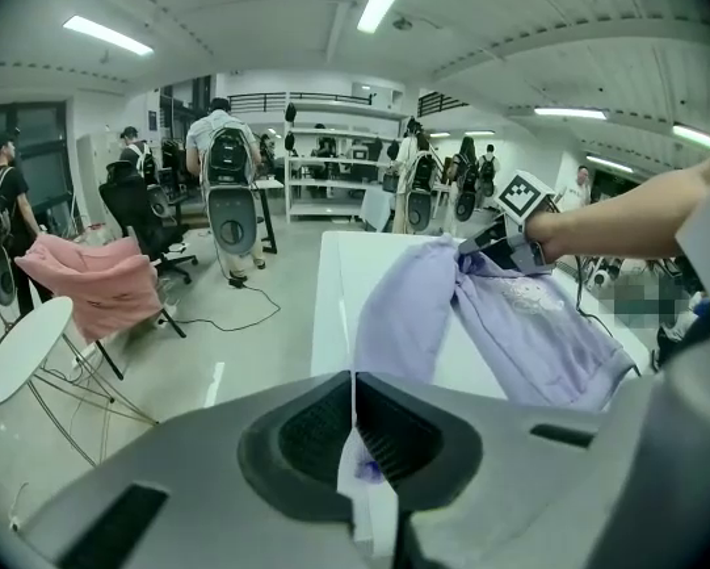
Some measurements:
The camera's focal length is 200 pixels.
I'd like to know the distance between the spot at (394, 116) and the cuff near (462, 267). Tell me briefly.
Straight line: 3.55 meters.
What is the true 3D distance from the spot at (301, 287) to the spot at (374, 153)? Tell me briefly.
Roughly 2.65 meters in a straight line.
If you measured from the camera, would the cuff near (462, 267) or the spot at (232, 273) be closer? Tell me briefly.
Closer: the cuff near (462, 267)
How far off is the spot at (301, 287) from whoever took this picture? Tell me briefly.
1.70 meters, roughly.
